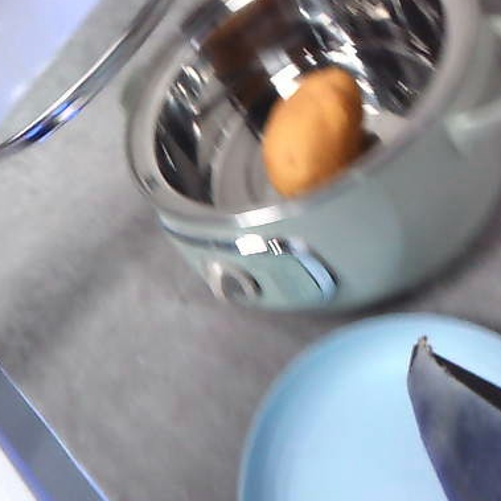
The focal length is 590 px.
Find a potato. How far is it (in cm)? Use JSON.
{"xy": [312, 142], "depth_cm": 38.1}
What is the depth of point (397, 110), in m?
0.443
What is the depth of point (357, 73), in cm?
44.6
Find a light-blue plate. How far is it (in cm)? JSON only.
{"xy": [341, 488], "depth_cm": 35.8}
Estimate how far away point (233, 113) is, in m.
0.462
